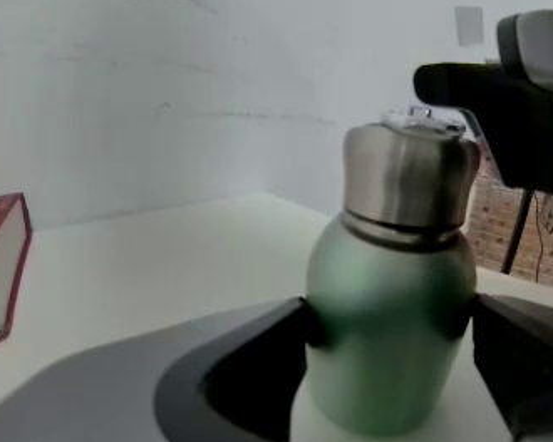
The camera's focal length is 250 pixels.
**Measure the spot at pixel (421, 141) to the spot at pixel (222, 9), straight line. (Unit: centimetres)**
39.5 centimetres.

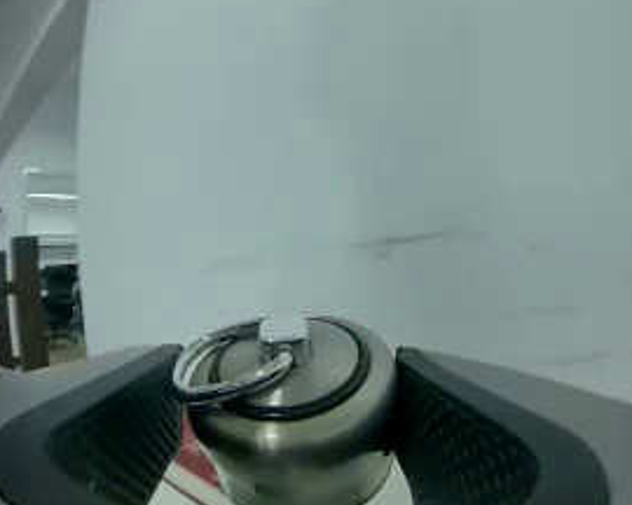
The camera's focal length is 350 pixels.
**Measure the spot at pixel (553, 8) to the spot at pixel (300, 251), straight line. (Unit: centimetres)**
43.2 centimetres.

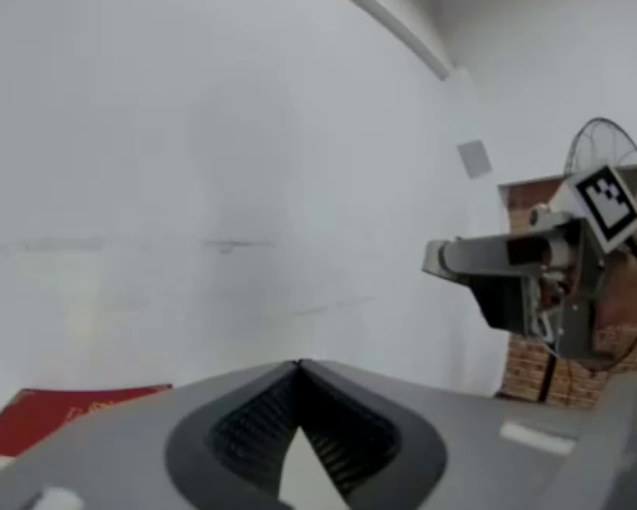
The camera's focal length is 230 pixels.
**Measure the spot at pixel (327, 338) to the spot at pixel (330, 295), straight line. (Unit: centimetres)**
10.6 centimetres.

